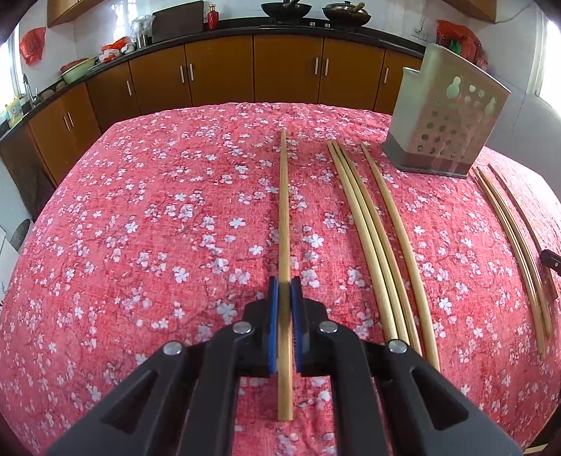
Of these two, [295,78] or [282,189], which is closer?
[282,189]

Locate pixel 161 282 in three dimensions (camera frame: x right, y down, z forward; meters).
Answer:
(-0.075, 0.034, 0.125)

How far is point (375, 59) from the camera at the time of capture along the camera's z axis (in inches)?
36.65

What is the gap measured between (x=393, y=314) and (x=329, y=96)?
133.5 cm

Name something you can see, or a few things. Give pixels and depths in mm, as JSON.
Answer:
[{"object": "flowered tablecloth", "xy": [157, 229], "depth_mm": 151}, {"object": "perforated holder", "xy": [446, 130], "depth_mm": 166}]

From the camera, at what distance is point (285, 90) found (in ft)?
3.628

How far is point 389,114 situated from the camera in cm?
121.0

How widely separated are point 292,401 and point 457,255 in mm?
162

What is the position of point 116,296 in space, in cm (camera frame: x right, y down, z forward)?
(-10.9, 4.5, 11.5)

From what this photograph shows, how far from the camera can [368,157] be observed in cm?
21.4

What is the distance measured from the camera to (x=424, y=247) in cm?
14.7

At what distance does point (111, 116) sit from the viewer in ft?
3.415

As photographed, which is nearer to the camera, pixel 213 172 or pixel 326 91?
pixel 213 172

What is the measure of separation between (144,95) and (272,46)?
79.5cm

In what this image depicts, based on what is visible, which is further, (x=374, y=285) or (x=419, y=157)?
(x=419, y=157)

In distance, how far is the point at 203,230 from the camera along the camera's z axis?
0.151 m

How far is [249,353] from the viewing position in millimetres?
68

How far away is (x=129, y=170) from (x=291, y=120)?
205 millimetres
